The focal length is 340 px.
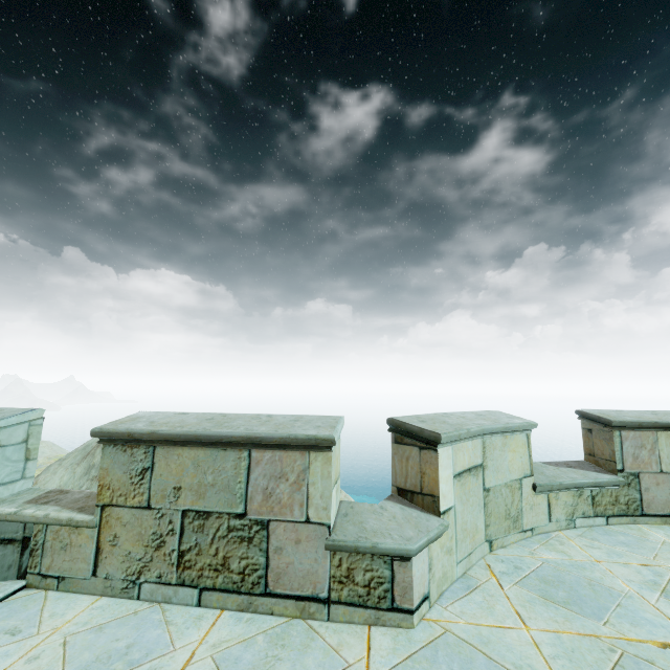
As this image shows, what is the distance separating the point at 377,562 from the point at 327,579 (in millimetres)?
438

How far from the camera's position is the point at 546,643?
2.50 metres

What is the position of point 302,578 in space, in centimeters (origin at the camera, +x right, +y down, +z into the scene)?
(-27, 202, 278)

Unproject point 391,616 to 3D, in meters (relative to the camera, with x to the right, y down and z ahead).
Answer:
(0.45, 2.24, 2.66)

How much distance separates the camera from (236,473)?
2.99 m

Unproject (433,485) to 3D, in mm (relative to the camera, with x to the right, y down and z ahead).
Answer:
(972, 1477, 3293)

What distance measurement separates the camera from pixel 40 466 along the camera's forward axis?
56.4 metres

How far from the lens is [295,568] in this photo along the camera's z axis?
2.80 m

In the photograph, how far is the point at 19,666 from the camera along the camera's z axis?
88.7 inches

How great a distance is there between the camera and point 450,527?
3324 mm

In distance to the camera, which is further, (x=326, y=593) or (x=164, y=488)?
(x=164, y=488)

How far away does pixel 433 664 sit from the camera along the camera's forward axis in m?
2.30

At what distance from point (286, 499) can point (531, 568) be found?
9.09 feet

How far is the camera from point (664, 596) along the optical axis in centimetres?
309

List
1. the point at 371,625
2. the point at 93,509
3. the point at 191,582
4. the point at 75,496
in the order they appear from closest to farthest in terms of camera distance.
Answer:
the point at 371,625 < the point at 191,582 < the point at 93,509 < the point at 75,496

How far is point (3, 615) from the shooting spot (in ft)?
9.02

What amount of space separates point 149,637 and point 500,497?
3.77 metres

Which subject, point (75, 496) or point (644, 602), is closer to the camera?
point (644, 602)

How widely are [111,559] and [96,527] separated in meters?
0.32

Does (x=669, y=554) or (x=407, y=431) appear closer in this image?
(x=407, y=431)

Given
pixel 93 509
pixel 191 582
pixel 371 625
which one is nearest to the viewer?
pixel 371 625

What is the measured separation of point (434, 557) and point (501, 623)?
0.64 metres

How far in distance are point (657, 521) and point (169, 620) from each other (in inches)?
246
